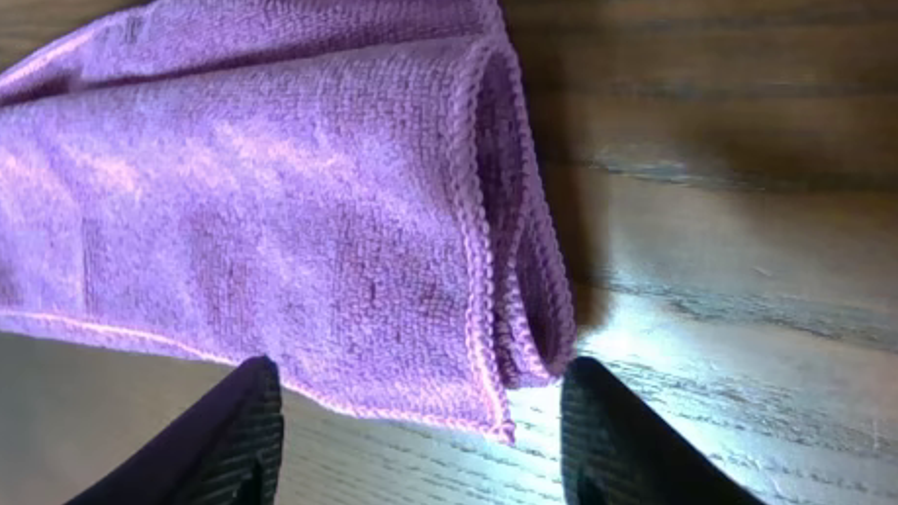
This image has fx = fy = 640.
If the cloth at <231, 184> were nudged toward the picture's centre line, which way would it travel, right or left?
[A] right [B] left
[A] right
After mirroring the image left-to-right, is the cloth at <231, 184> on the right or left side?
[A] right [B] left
[A] right
